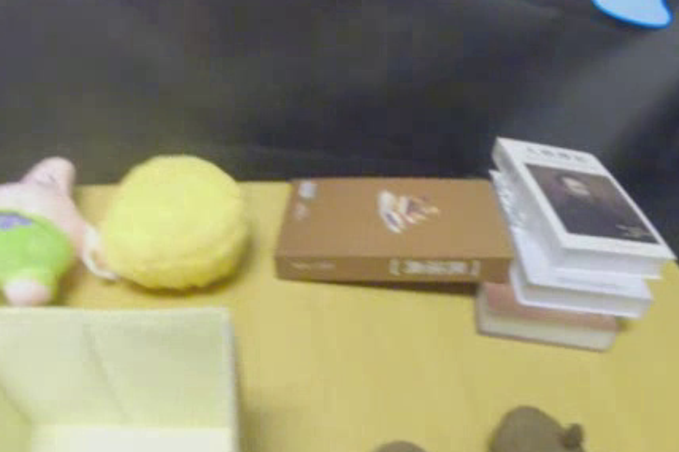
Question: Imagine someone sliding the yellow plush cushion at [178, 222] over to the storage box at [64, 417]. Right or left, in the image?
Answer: left

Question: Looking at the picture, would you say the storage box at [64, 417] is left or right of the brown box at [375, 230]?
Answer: left

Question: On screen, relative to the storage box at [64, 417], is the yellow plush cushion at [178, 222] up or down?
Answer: up

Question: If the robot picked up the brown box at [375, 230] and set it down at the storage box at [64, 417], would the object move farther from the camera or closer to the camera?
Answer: closer

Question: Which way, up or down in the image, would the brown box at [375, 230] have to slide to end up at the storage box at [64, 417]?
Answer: down

